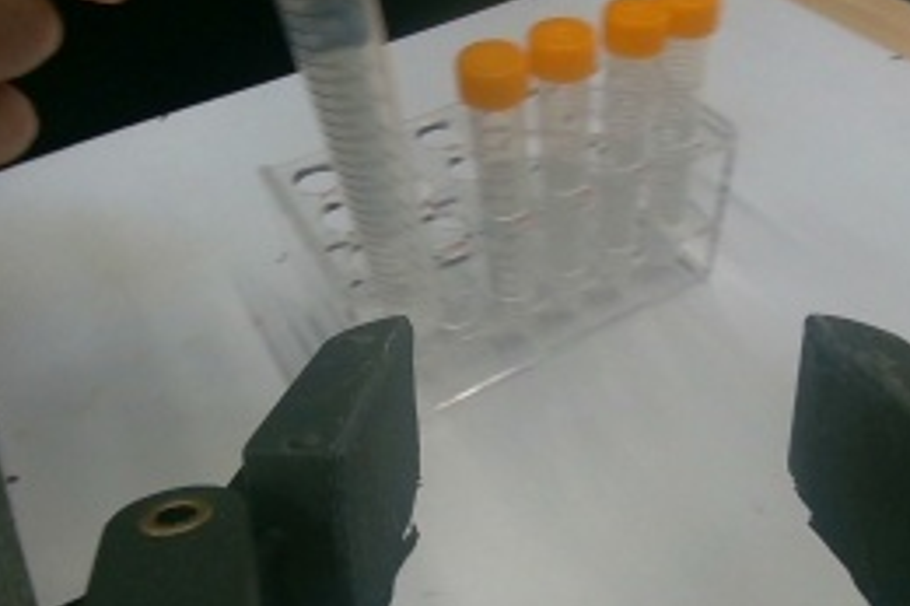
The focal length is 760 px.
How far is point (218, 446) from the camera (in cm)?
27.8
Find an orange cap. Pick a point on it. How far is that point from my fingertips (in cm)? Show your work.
Where the fingertips would meet: pixel (612, 426), depth ≈ 11.2 cm
Orange cap: pixel (495, 61), depth ≈ 21.4 cm
Forward = object depth - fingertip depth = 21.4 - 11.2 = 10.2 cm
Right of the fingertips ≈ -2.5 cm
Down from the fingertips ≈ -9.7 cm
Distance = √(forward² + right² + down²) = √(10.2² + (-2.5)² + (-9.7)²) = 14.3 cm
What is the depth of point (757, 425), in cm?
28.0
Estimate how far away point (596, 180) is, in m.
0.266
